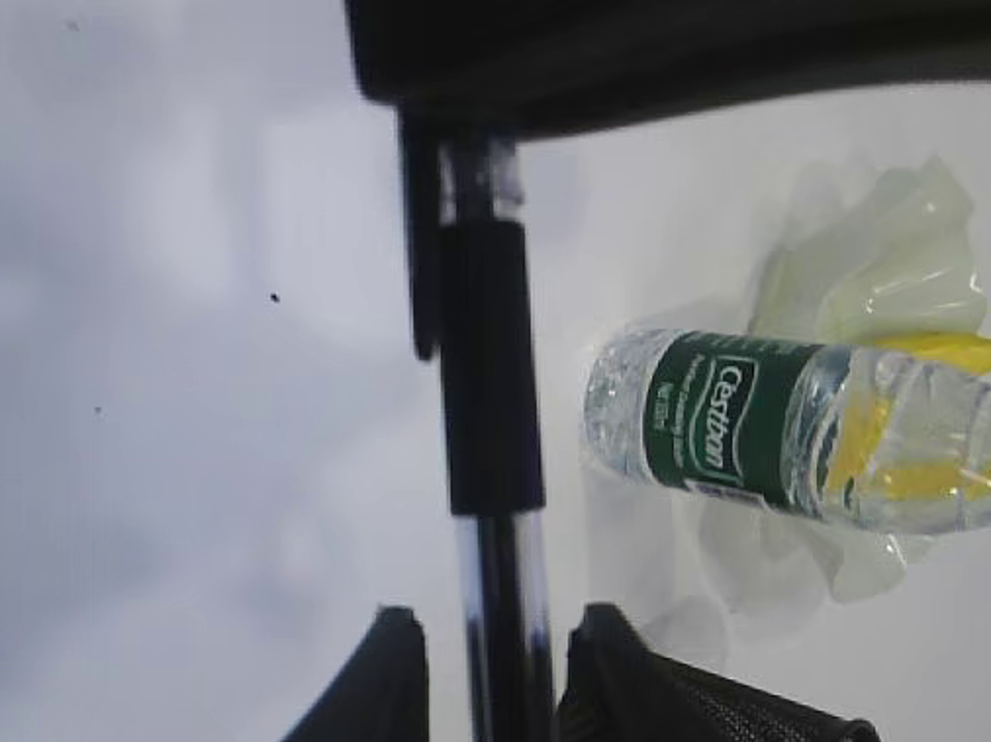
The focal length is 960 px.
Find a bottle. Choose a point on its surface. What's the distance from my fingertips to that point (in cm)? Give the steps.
Where the fingertips would meet: pixel (494, 633), depth: about 12.1 cm
Bottle: pixel (845, 435), depth: about 31.1 cm
Ahead = object depth - fingertip depth = 31.1 - 12.1 = 19.0 cm
Right of the fingertips: about 11.2 cm
Down from the fingertips: about -2.4 cm
Distance = sqrt(ahead^2 + right^2 + down^2) = sqrt(19.0^2 + 11.2^2 + (-2.4)^2) = 22.2 cm
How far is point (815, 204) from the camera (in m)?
0.519
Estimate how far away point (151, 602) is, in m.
0.246
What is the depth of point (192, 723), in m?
0.259
